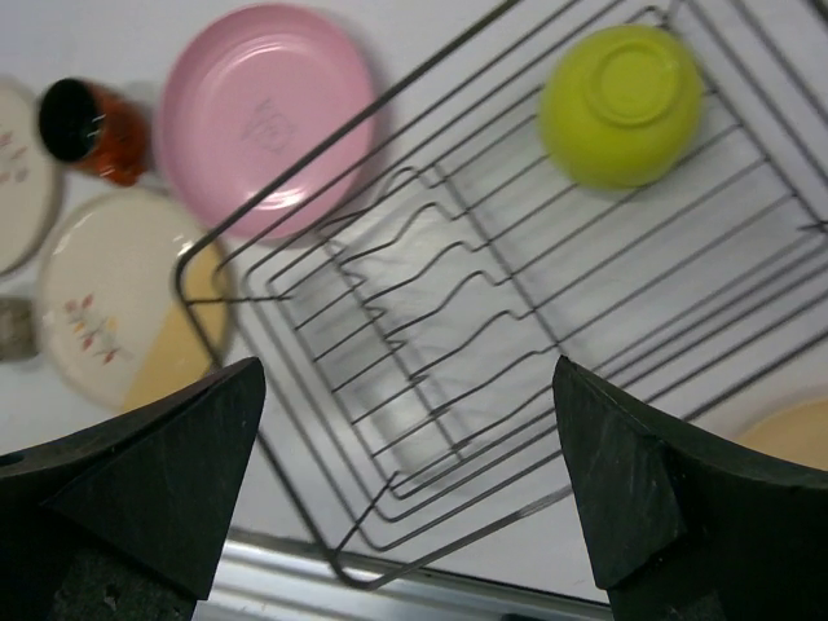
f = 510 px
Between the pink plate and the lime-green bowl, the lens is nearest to the lime-green bowl.
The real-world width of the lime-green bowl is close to 10.0 centimetres.
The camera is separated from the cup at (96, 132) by 46.1 centimetres.
